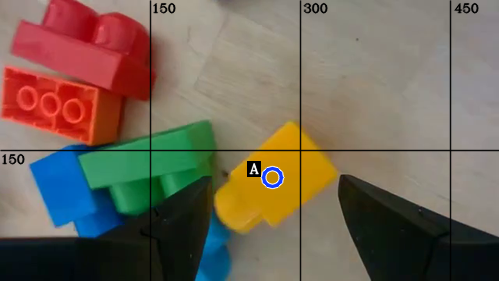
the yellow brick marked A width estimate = 3 cm
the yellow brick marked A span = 6 cm
